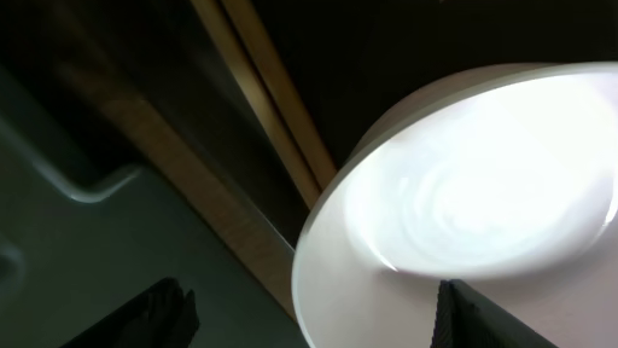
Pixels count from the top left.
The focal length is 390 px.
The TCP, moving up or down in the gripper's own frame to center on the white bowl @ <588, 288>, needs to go 1.0 inches down.
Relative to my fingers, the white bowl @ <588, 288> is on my right.
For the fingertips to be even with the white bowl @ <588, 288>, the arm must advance 1.3 inches.
